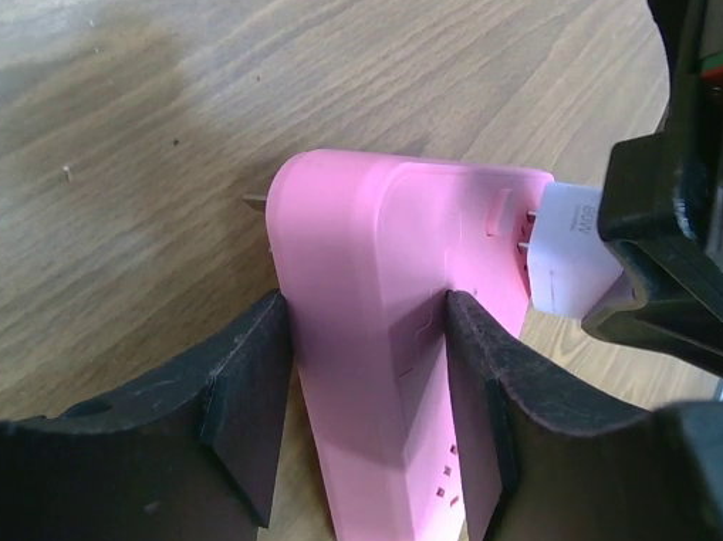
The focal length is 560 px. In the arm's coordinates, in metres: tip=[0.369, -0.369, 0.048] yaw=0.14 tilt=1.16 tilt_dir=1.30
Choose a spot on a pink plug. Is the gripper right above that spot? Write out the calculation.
Pink plug: pixel (374, 232)
Going straight down, the gripper lands at: (370, 299)
Offset right in the picture ≈ -0.022 m
Offset up in the picture ≈ 0.014 m
Picture right, in the arm's axes = (cos(yaw), sin(yaw)) = (cos(0.14), sin(0.14)) = (0.990, 0.140)
Picture up, in the arm's axes = (-sin(yaw), cos(yaw)) = (-0.140, 0.990)
Move = offset right × picture right + offset up × picture up = -0.022 × (0.990, 0.140) + 0.014 × (-0.140, 0.990) = (-0.024, 0.011) m
Target = tip + move = (0.369, -0.369) + (-0.024, 0.011) = (0.345, -0.358) m
Length of the move = √((-0.024)² + 0.011²) = 0.026 m
Lined up (within 0.02 m)? 0.026 ≥ 0.02, so no
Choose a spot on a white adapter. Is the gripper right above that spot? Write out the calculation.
White adapter: pixel (573, 267)
Going straight down, the gripper lands at: (370, 299)
Offset right in the picture ≈ 0.063 m
Offset up in the picture ≈ 0.009 m
Picture right, in the arm's axes = (cos(yaw), sin(yaw)) = (cos(0.14), sin(0.14)) = (0.990, 0.140)
Picture up, in the arm's axes = (-sin(yaw), cos(yaw)) = (-0.140, 0.990)
Move = offset right × picture right + offset up × picture up = 0.063 × (0.990, 0.140) + 0.009 × (-0.140, 0.990) = (0.061, 0.018) m
Target = tip + move = (0.369, -0.369) + (0.061, 0.018) = (0.430, -0.351) m
Length of the move = √(0.061² + 0.018²) = 0.064 m
Lined up (within 0.02 m)? 0.064 ≥ 0.02, so no
